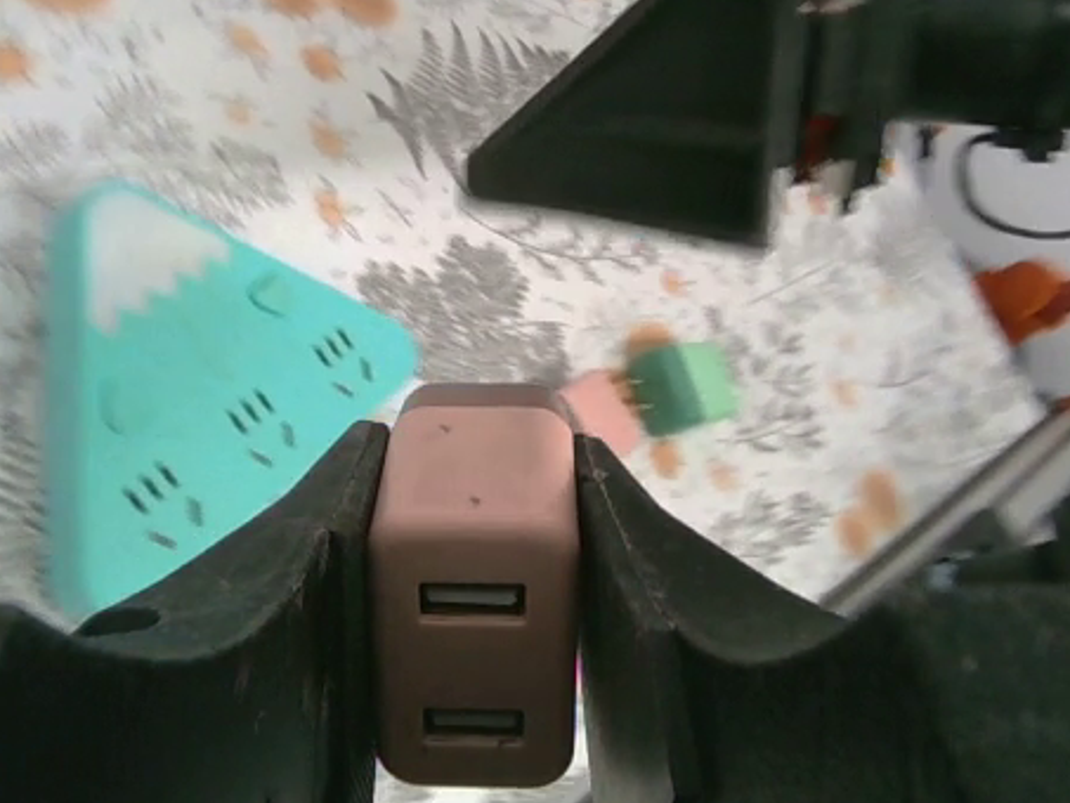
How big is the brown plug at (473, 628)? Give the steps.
True span ~ 5.3 cm
Endpoints: (473, 386), (473, 785)
Apparent span = 785 - 386 = 399 px
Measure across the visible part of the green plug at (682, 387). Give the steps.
True span ~ 4.1 cm
Endpoints: (669, 346), (696, 426)
Apparent span = sqrt((696 - 669)**2 + (426 - 346)**2) = 84 px
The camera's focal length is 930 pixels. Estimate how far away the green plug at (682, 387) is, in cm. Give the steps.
Distance from the camera = focal length * true span / apparent span = 930 * 4.1 / 84 = 45.4 cm
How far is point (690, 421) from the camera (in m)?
0.440
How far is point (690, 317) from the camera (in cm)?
51.1
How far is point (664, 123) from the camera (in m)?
0.209
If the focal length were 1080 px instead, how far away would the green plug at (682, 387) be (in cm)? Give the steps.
Distance from the camera = focal length * true span / apparent span = 1080 * 4.1 / 84 = 52.7 cm
